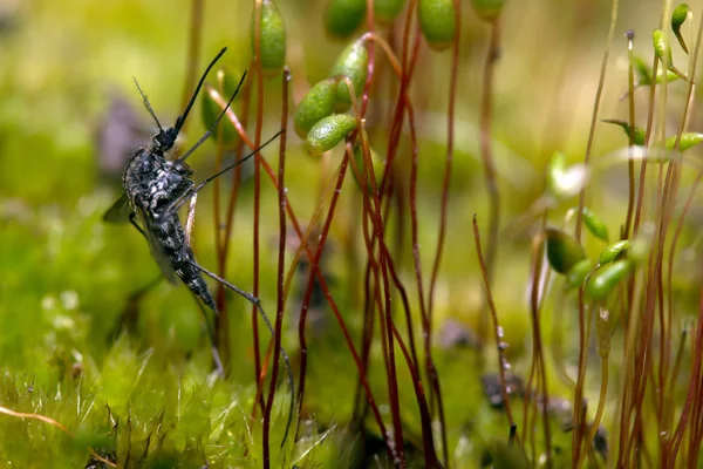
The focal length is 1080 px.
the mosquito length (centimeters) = 1.3
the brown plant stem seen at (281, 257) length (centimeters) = 1.3
